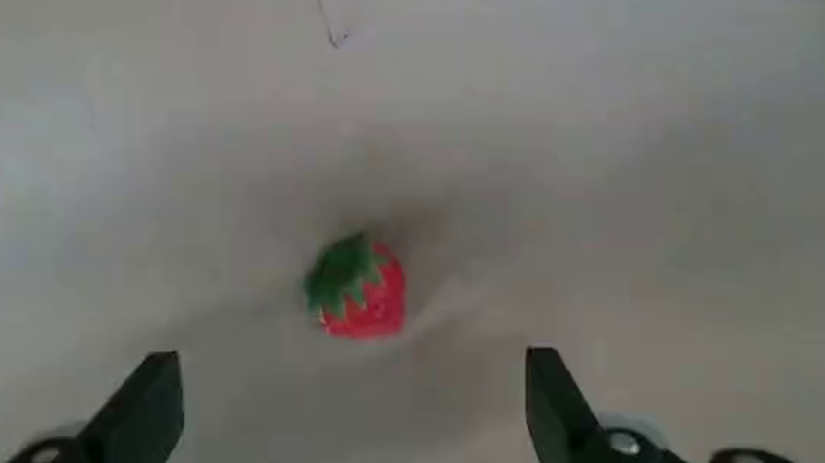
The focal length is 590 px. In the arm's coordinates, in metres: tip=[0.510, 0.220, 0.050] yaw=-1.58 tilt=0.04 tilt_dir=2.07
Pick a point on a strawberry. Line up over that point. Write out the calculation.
Strawberry: at (356, 281)
Going straight down, the gripper lands at: (366, 316)
Gap right in the image ~ -0.003 m
Gap up in the image ~ 0.011 m
Image right, in the arm's axes = (cos(yaw), sin(yaw)) = (cos(-1.58), sin(-1.58)) = (-0.009, -1.000)
Image up, in the arm's axes = (-sin(yaw), cos(yaw)) = (1.000, -0.009)
Move = gap right * image right + gap up * image up = -0.003 * (-0.009, -1.000) + 0.011 * (1.000, -0.009) = (0.011, 0.003) m
New position = tip + move = (0.510, 0.220) + (0.011, 0.003) = (0.521, 0.223) m
Length of the move = sqrt(0.011**2 + 0.003**2) = 0.011 m
Lined up before moving (within 0.02 m)? 0.011 < 0.02, so yes
